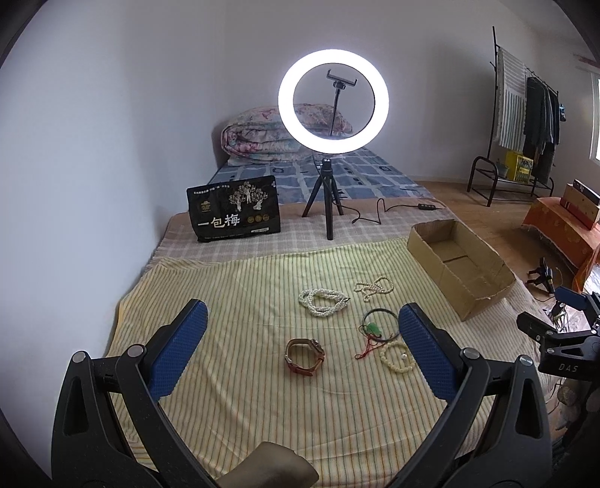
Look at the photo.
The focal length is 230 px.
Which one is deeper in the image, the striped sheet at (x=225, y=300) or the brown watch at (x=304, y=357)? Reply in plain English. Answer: Probably the striped sheet.
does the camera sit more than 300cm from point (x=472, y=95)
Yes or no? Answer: no
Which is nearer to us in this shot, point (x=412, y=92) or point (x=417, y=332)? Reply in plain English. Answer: Looks like point (x=417, y=332).
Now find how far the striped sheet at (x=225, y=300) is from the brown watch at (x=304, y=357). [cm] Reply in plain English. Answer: Looks like 18.6cm.
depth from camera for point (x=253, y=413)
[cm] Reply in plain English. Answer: Roughly 24.3cm from the viewpoint.
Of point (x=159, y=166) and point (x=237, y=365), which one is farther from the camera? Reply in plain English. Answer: Point (x=159, y=166) is deeper.
